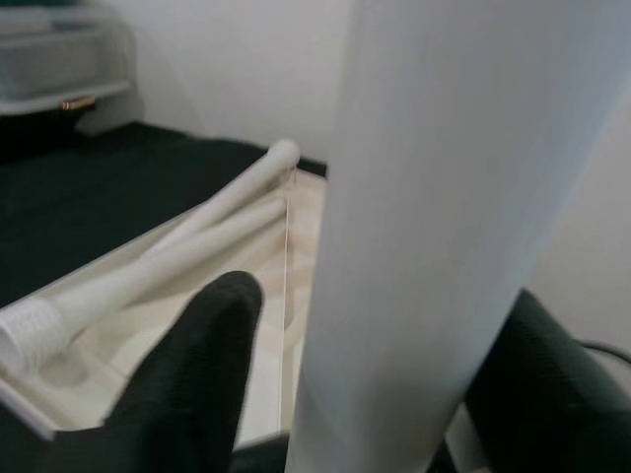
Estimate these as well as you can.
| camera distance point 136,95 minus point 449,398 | 0.733 m |
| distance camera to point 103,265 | 0.408 m |
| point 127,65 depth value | 0.775 m |
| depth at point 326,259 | 0.064 m |
